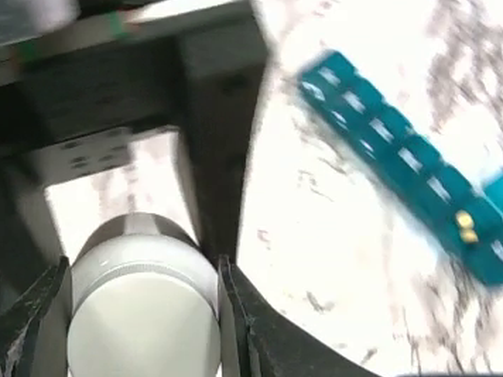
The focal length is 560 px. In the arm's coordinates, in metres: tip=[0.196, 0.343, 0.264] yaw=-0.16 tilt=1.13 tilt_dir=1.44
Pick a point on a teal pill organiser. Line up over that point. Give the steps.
Teal pill organiser: pixel (414, 166)
Spot straight below the gripper: (148, 278)
Error right in the image ≈ 0.164 m
Error up in the image ≈ 0.106 m
Image right, in the arm's axes = (cos(yaw), sin(yaw)) = (cos(-0.16), sin(-0.16)) = (0.987, -0.159)
Image up, in the arm's axes = (-sin(yaw), cos(yaw)) = (0.159, 0.987)
Move = error right × image right + error up × image up = 0.164 × (0.987, -0.159) + 0.106 × (0.159, 0.987) = (0.179, 0.079) m
Goal = tip + move = (0.196, 0.343) + (0.179, 0.079) = (0.375, 0.422) m
Length of the move = √(0.179² + 0.079²) = 0.196 m
Already lined up (within 0.02 m)? 0.196 ≥ 0.02, so no
